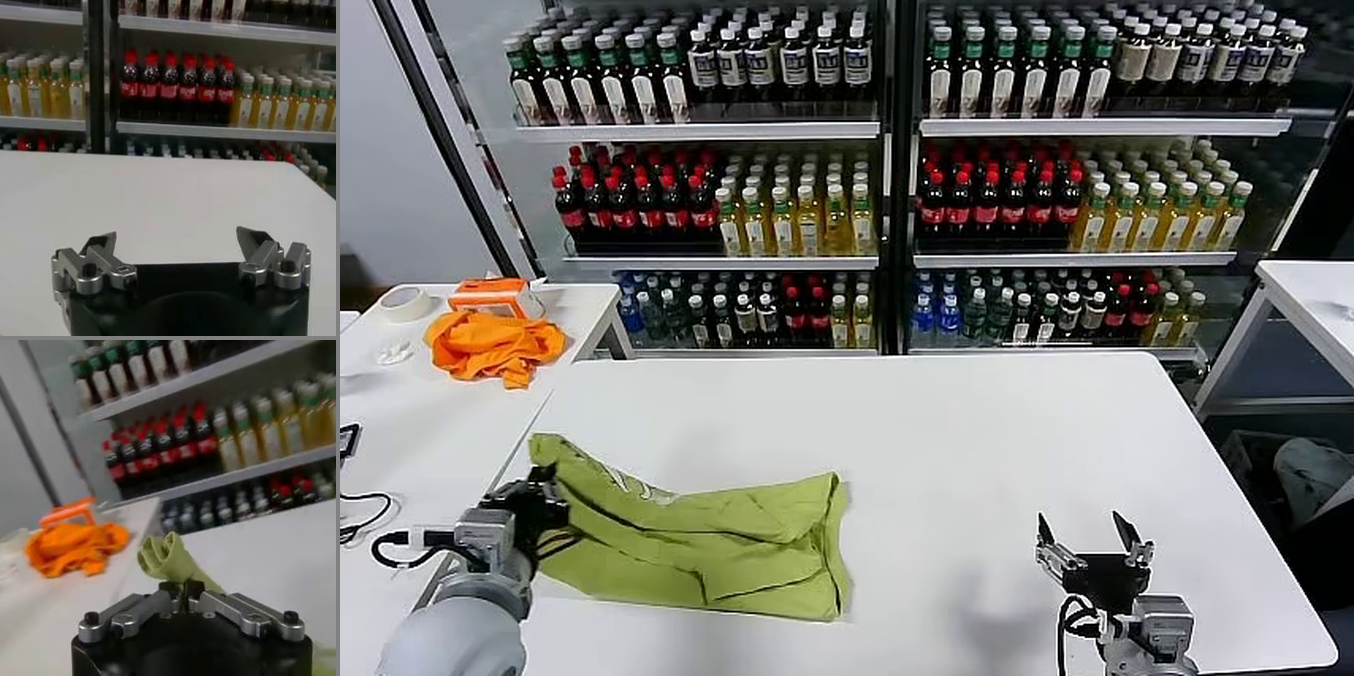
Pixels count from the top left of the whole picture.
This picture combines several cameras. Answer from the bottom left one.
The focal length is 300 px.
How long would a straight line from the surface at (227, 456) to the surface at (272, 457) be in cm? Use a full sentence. Between the surface at (227, 456) and the surface at (272, 457), the distance is 15.1 cm.
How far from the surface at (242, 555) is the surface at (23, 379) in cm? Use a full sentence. The Euclidean distance from the surface at (23, 379) to the surface at (242, 555) measures 170.9 cm.
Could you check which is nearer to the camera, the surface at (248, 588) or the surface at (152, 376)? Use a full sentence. Of the surface at (248, 588) and the surface at (152, 376), nearest the camera position is the surface at (248, 588).
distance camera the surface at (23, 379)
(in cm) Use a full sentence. In this image, the depth of the surface at (23, 379) is roughly 168.3 cm.
